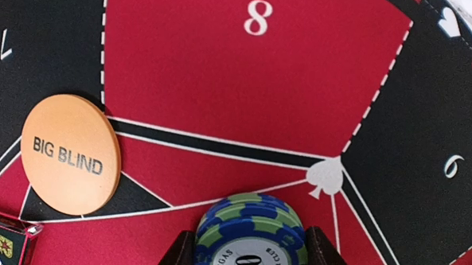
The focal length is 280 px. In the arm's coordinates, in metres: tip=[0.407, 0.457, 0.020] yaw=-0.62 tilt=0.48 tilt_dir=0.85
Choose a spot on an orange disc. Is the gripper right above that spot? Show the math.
Orange disc: at (70, 145)
Where the gripper would land: (249, 243)
Error right in the image ≈ -0.068 m
Error up in the image ≈ 0.036 m
Image right, in the arm's axes = (cos(yaw), sin(yaw)) = (cos(-0.62), sin(-0.62)) = (0.814, -0.581)
Image up, in the arm's axes = (-sin(yaw), cos(yaw)) = (0.581, 0.814)
Move = error right × image right + error up × image up = -0.068 × (0.814, -0.581) + 0.036 × (0.581, 0.814) = (-0.034, 0.069) m
Goal = tip + move = (0.407, 0.457) + (-0.034, 0.069) = (0.373, 0.526) m
Distance to move = √((-0.034)² + 0.069²) = 0.077 m
Lined up (within 0.02 m)? 0.077 ≥ 0.02, so no
